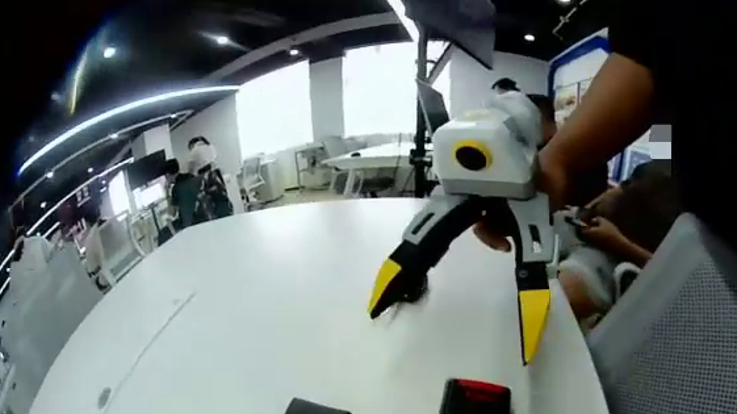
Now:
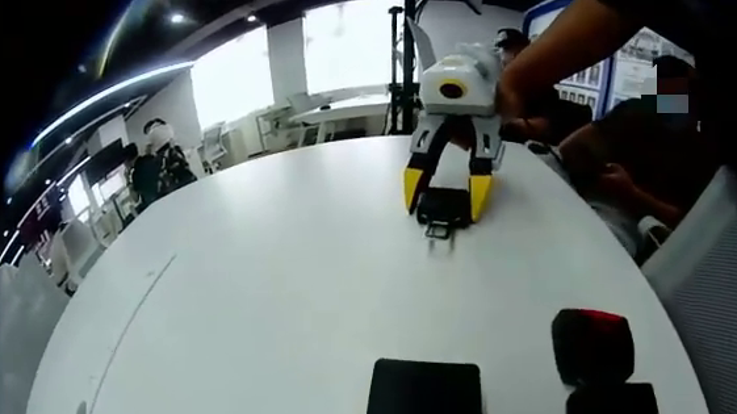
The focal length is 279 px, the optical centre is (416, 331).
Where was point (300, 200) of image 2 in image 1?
[300, 260]
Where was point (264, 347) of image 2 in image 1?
[246, 376]
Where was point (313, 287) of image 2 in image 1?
[287, 338]
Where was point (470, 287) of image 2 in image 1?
[397, 351]
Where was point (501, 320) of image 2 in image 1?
[411, 380]
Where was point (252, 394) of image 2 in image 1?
[231, 406]
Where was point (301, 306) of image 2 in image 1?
[276, 352]
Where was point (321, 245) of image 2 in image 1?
[302, 305]
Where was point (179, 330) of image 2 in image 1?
[192, 352]
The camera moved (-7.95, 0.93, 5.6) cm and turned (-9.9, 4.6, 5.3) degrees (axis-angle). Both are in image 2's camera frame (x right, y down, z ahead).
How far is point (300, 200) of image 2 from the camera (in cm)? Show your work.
Match in image 1: (300, 260)
Lens distortion: too large to triangulate
Depth ≈ 31.4 cm
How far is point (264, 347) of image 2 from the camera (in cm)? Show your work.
Match in image 1: (246, 376)
Lens distortion: too large to triangulate
Depth ≈ 17.3 cm
